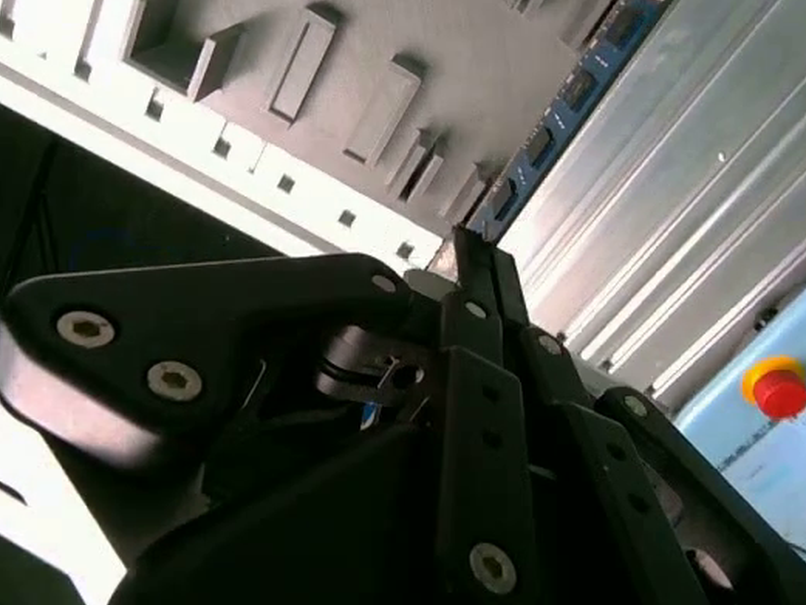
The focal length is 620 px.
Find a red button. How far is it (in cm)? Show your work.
Location: (782, 393)
Edges: (782, 370), (782, 418)
Span in the image = 418 − 370 = 48 px
Actual span ≈ 2.8 cm
Depth = focal length × actual span / span in the image = 620 × 2.8 / 48 = 36.2 cm
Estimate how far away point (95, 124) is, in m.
0.337
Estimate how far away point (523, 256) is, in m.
0.370
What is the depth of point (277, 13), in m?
0.296
